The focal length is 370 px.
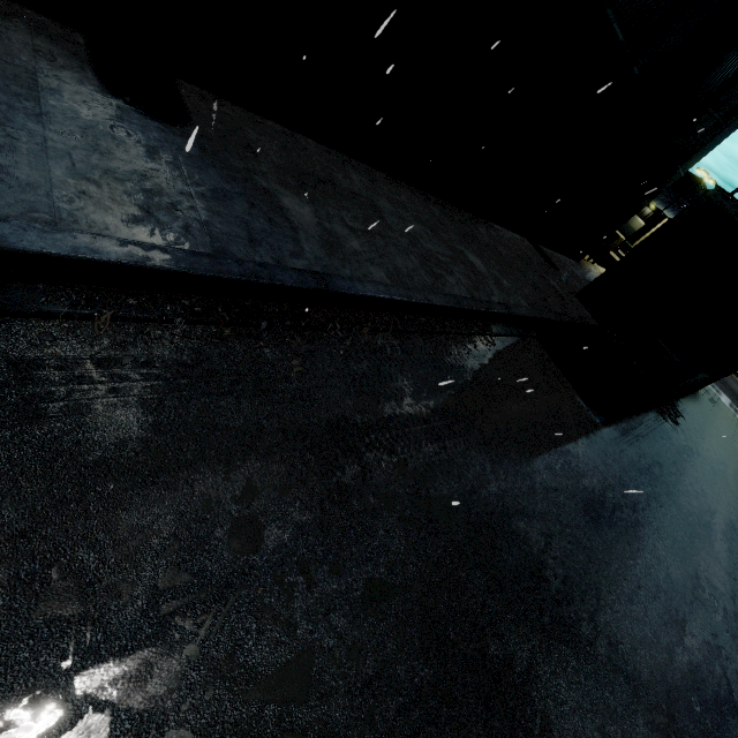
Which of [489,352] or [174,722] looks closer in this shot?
[174,722]

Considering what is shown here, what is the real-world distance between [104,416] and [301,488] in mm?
1555

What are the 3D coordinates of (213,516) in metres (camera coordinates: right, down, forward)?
(-1.10, 1.05, 2.63)

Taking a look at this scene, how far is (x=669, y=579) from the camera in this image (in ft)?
18.6

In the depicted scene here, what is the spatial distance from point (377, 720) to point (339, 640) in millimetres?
518

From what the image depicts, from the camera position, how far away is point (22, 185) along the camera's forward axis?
3035 millimetres

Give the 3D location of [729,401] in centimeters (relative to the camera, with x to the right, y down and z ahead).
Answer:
(2097, 191, 2147)

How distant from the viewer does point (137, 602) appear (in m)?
2.14

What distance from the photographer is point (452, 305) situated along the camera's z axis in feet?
21.2

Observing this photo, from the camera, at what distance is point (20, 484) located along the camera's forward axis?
7.06 ft

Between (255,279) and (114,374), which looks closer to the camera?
(114,374)

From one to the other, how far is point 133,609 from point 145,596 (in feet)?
0.26

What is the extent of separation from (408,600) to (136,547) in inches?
83.1

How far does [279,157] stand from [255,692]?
22.2ft

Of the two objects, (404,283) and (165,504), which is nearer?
(165,504)

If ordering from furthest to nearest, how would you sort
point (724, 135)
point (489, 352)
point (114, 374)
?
point (724, 135) > point (489, 352) > point (114, 374)

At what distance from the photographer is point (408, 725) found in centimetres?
254

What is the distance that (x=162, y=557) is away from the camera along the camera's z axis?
2322 millimetres

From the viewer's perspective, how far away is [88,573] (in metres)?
2.09

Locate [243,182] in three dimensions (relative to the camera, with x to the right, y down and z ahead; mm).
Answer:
(-1699, -2529, 5012)

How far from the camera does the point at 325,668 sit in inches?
97.0

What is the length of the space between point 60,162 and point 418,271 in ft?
16.0

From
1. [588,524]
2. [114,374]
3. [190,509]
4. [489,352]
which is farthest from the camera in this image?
[489,352]
